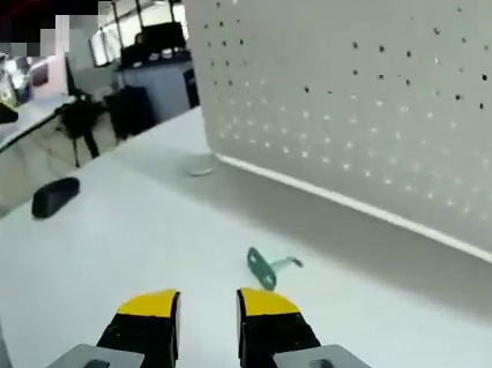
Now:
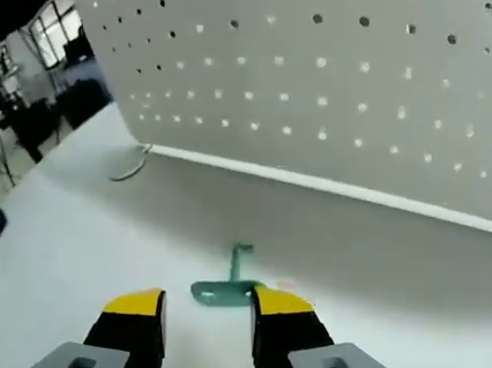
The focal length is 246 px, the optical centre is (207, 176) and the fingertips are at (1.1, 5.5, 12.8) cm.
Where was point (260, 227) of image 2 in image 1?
[307, 230]
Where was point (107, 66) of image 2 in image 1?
[205, 93]
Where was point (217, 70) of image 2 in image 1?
[289, 114]
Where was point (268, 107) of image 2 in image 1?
[319, 143]
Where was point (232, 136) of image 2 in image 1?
[288, 159]
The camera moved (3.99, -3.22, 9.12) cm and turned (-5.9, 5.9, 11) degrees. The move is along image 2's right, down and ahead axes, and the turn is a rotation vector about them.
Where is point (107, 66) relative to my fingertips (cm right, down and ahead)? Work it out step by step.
Match in image 1: (205, 93)
Lens distortion: too large to triangulate
Estimated depth ~ 21.9 cm
Right of the camera ~ -10.3 cm
Down from the camera ~ -11.3 cm
Offset = (right, down, depth) - fingertips = (-10.3, -11.3, 21.9) - (1.1, 5.5, 12.8) = (-11.4, -16.8, 9.1) cm
Is that point where the fingertips would close? no
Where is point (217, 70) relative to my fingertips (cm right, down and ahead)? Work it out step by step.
Match in image 1: (289, 114)
Lens distortion: too large to triangulate
Estimated depth ~ 16.1 cm
Right of the camera ~ 0.7 cm
Down from the camera ~ -7.4 cm
Offset = (right, down, depth) - fingertips = (0.7, -7.4, 16.1) - (1.1, 5.5, 12.8) = (-0.4, -12.9, 3.3) cm
Is that point where the fingertips would close? no
